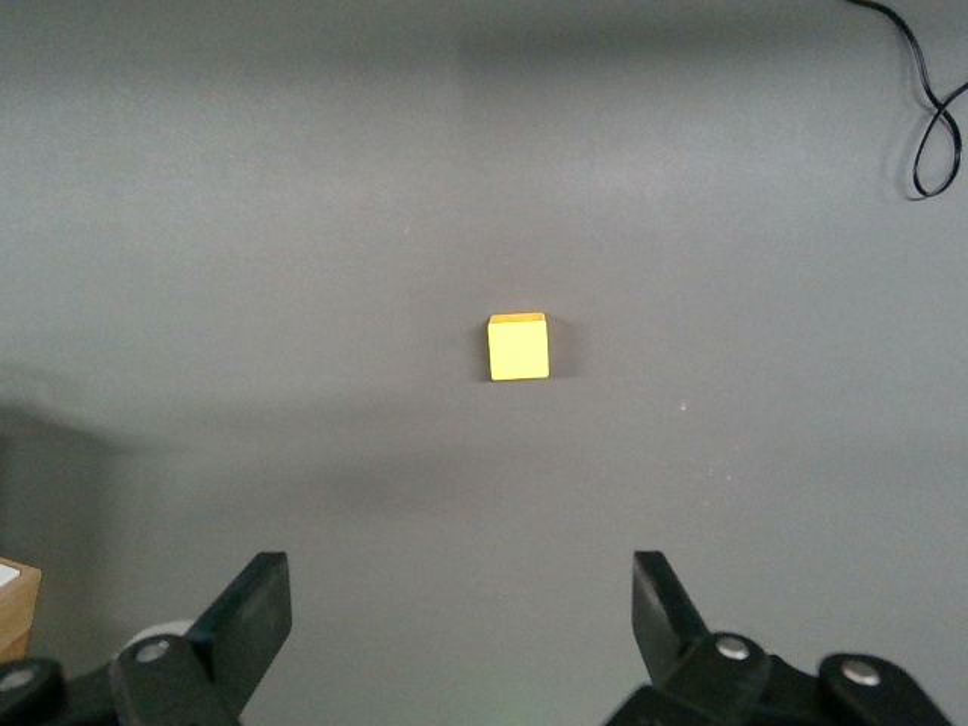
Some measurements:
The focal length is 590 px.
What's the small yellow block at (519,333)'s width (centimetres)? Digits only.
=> 5.0
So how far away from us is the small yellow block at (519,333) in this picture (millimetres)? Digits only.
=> 500
